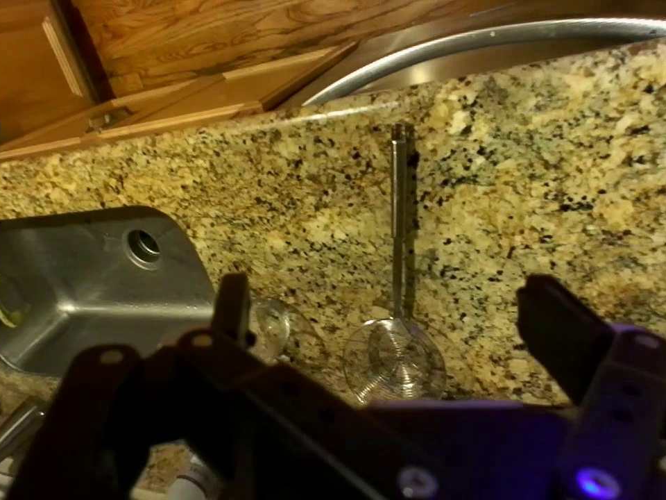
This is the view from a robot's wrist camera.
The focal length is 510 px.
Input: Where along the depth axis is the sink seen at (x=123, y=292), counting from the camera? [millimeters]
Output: 1236 mm
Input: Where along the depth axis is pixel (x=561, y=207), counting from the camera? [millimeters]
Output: 553 mm
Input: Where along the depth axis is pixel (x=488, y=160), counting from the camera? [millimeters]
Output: 551 mm
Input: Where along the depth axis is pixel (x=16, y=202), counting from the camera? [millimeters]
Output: 833 mm
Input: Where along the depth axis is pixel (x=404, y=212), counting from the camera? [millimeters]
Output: 597 mm
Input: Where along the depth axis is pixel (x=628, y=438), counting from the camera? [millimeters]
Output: 82 mm
